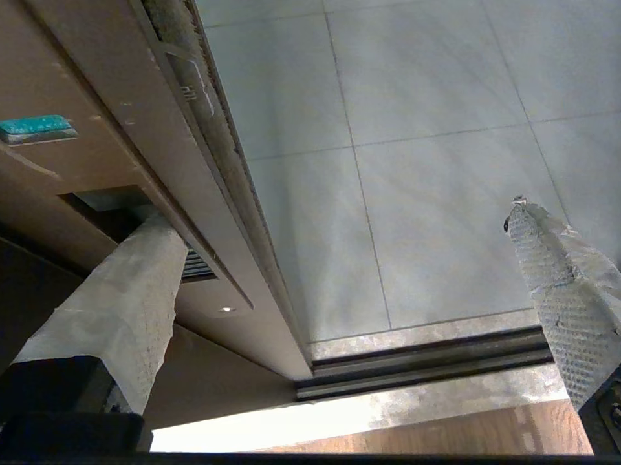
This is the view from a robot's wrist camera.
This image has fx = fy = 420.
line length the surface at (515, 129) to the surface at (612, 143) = 329 millimeters
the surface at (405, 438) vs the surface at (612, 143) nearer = The surface at (405, 438)
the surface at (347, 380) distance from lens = 1191 millimeters
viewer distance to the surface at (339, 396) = 1159 millimeters
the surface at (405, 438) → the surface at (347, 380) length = 217 millimeters
